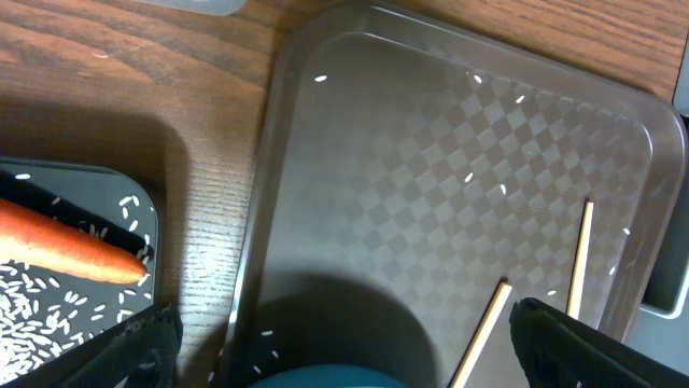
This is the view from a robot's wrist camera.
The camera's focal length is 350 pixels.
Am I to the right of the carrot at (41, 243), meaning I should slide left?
yes

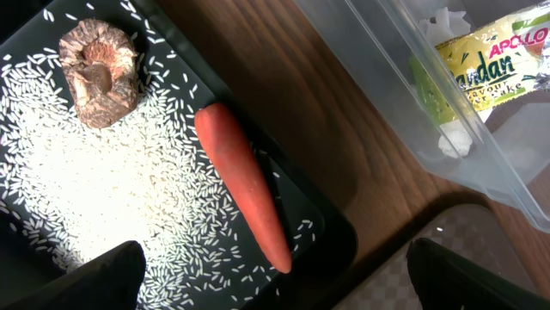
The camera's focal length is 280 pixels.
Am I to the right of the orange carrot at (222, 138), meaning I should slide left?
yes

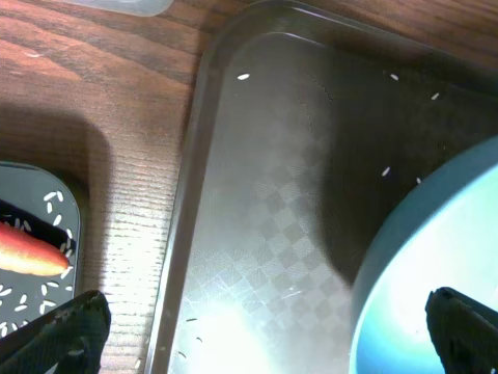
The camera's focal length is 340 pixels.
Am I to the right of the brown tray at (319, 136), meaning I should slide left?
no

